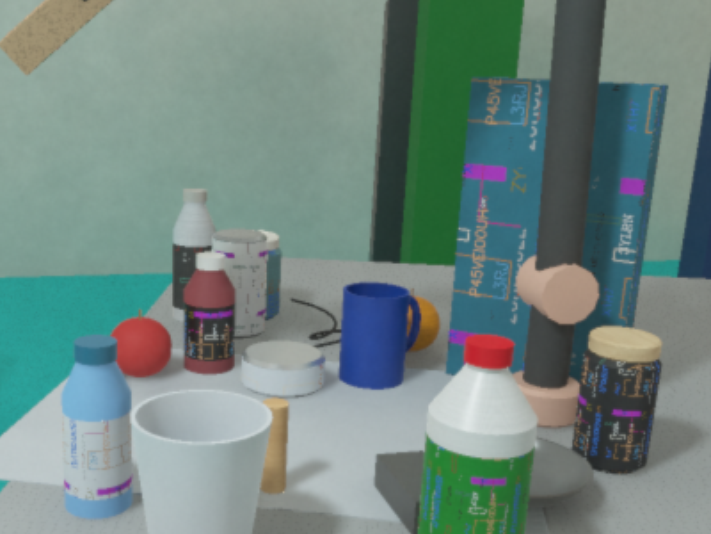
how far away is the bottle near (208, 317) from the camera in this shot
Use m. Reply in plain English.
0.918 m, roughly.
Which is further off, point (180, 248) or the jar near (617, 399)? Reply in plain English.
Point (180, 248), by depth.
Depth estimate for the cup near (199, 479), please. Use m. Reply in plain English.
The camera is 0.531 m from the cup near (199, 479).
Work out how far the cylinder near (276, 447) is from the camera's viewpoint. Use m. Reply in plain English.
The cylinder near (276, 447) sits about 0.673 m away.
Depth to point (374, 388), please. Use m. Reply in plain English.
Estimated at 0.920 m.
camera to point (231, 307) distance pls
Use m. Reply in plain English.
About 0.932 m from the camera.
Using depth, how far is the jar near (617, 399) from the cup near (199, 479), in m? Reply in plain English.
About 0.373 m, straight-line.
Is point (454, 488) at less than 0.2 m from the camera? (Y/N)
N
